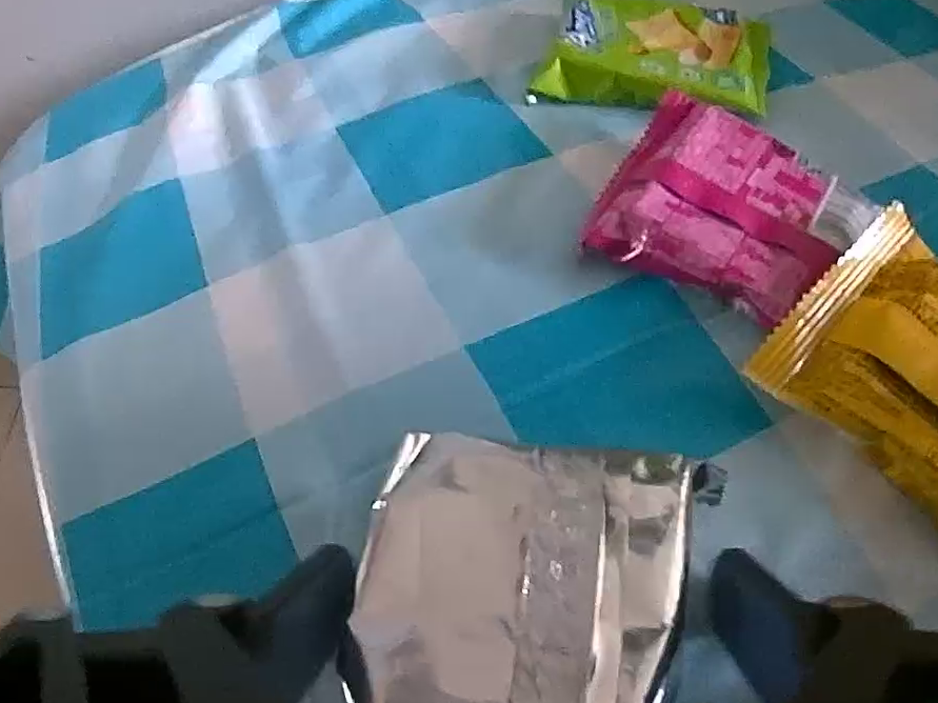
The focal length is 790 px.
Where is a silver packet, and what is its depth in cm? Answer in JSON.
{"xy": [518, 614], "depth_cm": 12.9}
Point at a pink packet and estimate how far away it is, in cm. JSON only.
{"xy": [711, 204], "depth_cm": 19.8}
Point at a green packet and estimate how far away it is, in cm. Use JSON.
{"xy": [617, 53], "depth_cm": 24.8}
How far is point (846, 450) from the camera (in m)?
0.177
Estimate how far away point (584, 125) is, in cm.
24.5
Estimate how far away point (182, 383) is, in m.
0.189
